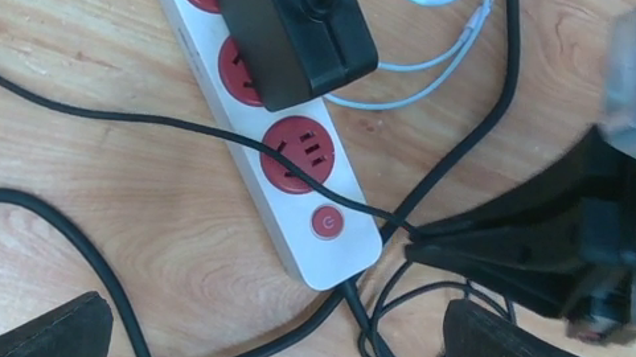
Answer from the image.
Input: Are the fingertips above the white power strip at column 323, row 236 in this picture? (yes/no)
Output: no
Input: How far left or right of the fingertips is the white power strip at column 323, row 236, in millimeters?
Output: right by 19
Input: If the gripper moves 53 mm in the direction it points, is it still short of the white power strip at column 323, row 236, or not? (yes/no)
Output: yes
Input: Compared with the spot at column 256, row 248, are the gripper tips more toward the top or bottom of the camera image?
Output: bottom
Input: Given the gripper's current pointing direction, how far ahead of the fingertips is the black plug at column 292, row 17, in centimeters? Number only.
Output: 10.2
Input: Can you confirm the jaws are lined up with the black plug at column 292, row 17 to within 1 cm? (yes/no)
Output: no
